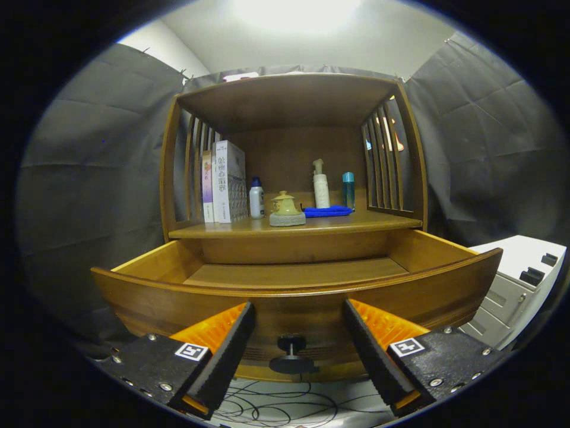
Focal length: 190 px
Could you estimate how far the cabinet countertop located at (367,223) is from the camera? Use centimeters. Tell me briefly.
The cabinet countertop located at (367,223) is at a depth of 35 cm.

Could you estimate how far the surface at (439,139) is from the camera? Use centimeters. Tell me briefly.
The surface at (439,139) is at a depth of 80 cm.

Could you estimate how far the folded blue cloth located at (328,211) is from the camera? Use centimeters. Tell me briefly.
The folded blue cloth located at (328,211) is at a depth of 51 cm.

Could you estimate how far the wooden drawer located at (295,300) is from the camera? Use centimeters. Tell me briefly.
The wooden drawer located at (295,300) is at a depth of 14 cm.

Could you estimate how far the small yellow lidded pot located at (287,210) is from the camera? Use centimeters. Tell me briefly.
The small yellow lidded pot located at (287,210) is at a depth of 40 cm.

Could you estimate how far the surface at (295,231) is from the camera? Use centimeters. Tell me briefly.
The surface at (295,231) is at a depth of 34 cm.

